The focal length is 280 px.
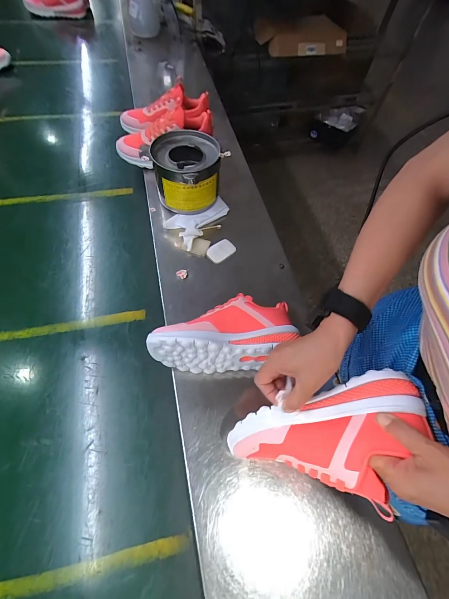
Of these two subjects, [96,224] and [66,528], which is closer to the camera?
[66,528]

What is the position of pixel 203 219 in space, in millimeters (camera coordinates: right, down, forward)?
(-45, -175, 615)

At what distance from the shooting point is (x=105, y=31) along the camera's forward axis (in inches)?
42.60

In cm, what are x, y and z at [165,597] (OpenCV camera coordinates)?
(-7.3, 37.3, 35.1)

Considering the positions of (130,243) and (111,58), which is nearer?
(130,243)

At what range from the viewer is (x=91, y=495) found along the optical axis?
1.297ft

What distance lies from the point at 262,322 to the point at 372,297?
17.2cm

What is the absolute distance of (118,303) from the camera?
54.6 cm

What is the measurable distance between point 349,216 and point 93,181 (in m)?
1.394

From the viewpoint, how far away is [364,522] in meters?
0.377

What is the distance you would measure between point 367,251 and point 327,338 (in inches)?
3.95

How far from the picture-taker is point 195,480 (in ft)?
1.274

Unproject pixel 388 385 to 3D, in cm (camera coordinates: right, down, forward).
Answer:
(17.4, 9.1, 29.9)

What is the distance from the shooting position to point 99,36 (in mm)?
1089

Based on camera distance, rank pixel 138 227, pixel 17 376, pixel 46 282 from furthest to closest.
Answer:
1. pixel 138 227
2. pixel 46 282
3. pixel 17 376

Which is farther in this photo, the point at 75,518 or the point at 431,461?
the point at 75,518

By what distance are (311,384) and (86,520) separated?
0.357 m

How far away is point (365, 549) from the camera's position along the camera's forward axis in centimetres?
36.4

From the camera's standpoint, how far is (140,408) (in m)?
0.455

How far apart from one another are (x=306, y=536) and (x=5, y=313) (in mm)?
610

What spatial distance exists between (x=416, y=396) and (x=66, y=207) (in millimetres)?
743

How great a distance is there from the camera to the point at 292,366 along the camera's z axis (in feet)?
1.034

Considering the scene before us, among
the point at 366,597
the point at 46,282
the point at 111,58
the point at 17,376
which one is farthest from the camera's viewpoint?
the point at 111,58
